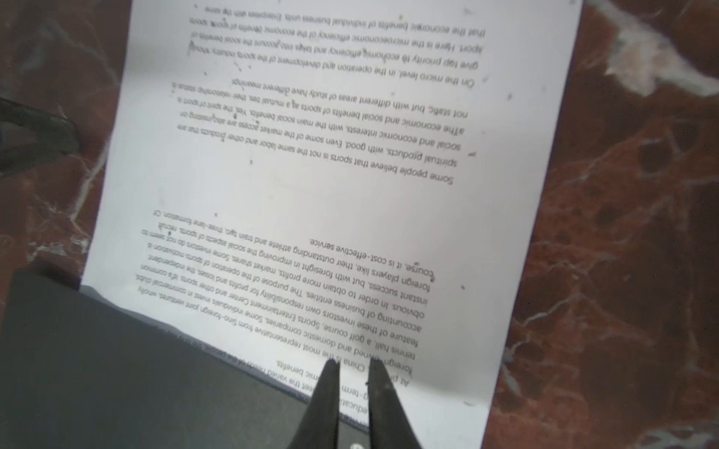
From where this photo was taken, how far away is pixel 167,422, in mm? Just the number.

123

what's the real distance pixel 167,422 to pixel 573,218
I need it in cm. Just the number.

20.3

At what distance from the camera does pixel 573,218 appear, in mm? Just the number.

101

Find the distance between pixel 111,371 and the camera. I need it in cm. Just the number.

12.9

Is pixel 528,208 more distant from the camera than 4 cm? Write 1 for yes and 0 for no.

1

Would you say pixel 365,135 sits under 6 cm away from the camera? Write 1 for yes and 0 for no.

0

